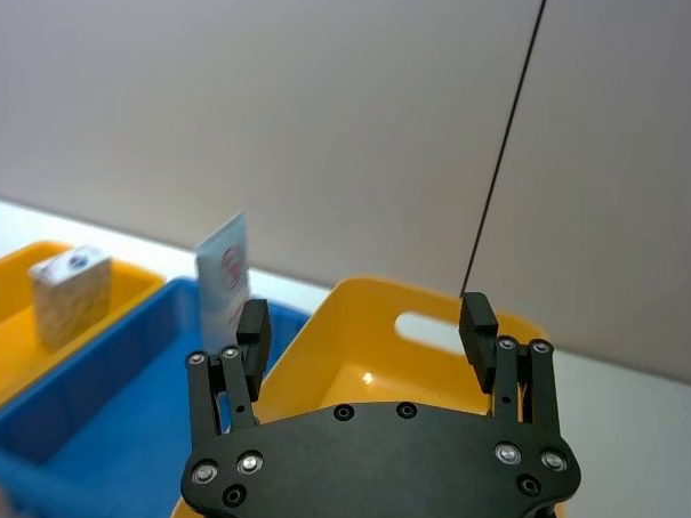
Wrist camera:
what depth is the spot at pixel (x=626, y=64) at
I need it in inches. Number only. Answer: 14.5
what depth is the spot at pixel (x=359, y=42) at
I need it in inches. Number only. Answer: 17.3
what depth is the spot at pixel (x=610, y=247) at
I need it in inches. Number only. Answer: 17.1
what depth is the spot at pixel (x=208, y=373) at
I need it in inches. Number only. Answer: 5.8
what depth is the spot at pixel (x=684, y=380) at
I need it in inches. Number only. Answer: 19.2
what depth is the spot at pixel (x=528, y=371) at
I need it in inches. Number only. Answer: 5.8
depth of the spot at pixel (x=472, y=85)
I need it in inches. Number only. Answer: 16.5
